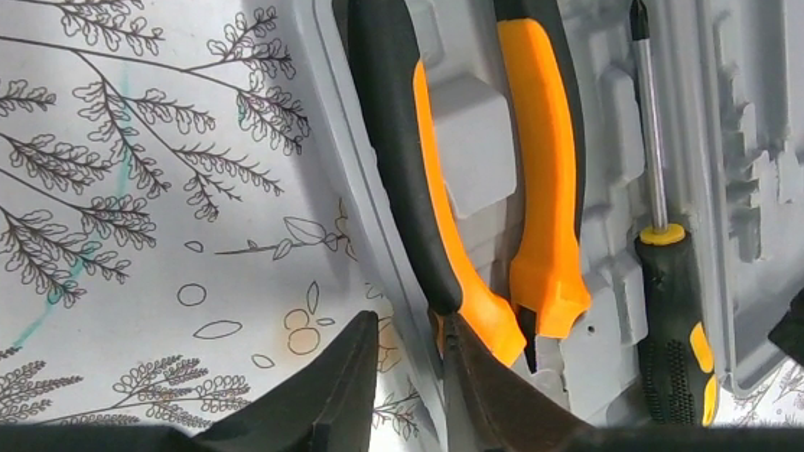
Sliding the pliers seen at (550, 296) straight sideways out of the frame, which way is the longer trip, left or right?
left
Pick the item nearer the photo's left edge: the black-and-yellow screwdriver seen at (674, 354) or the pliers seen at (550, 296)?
the pliers
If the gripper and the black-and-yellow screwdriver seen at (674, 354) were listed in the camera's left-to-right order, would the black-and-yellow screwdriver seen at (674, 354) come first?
no
